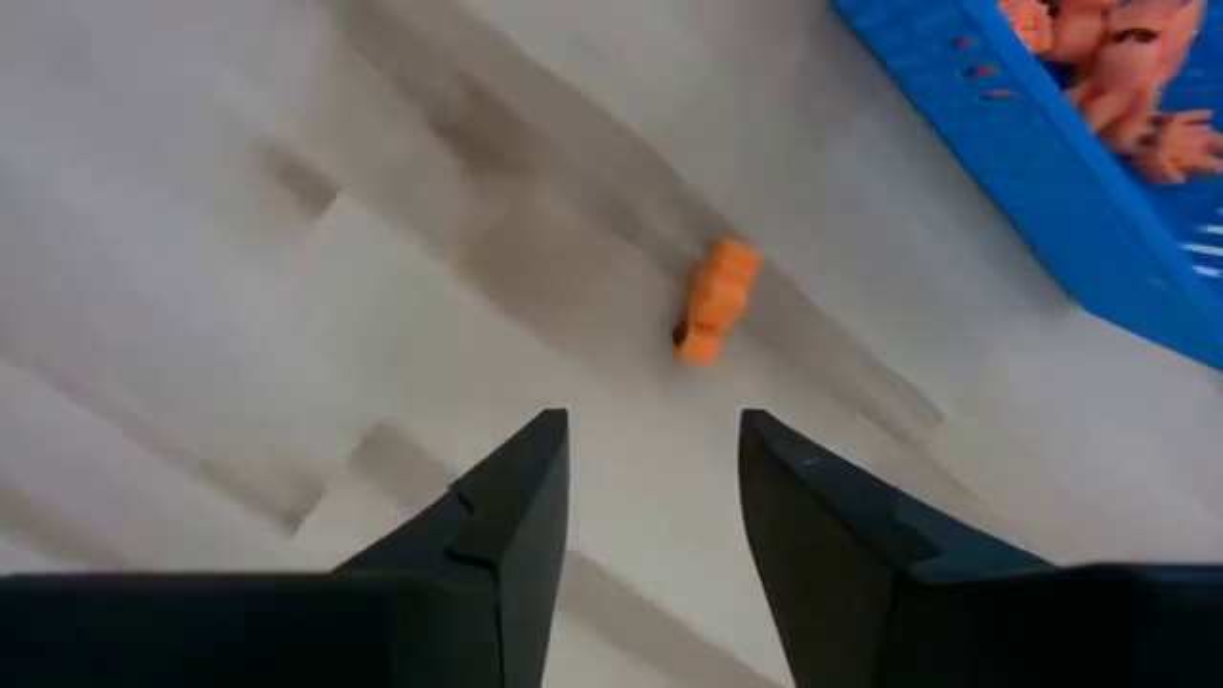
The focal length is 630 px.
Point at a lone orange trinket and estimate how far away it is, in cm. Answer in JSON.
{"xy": [711, 302], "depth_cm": 16.2}
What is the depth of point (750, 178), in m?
0.173
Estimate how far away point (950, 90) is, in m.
0.146
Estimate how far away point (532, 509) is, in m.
0.071
